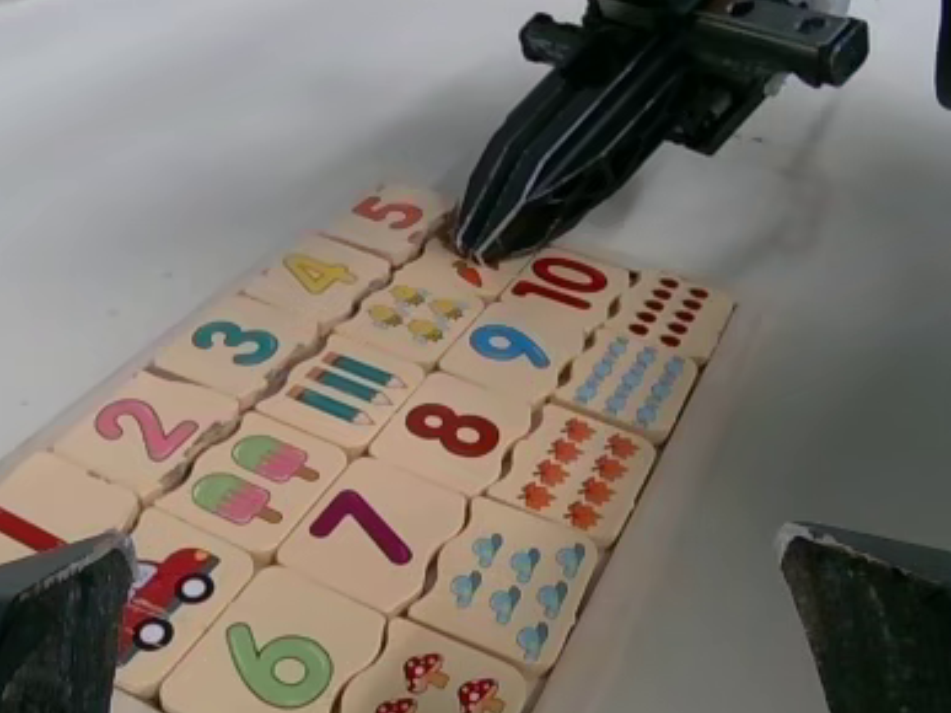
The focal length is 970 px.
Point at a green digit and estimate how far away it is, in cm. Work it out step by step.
Location: (256, 662)
Edge pixels: (233, 659), (329, 680)
Apparent span = √((329 − 233)² + (680 − 659)²) = 98 px
Actual span ≈ 1.7 cm
Depth = focal length × actual span ÷ apparent span = 970 × 1.7 ÷ 98 = 16.8 cm
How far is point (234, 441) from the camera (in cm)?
20.9
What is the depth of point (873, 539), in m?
0.092
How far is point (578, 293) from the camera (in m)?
0.263
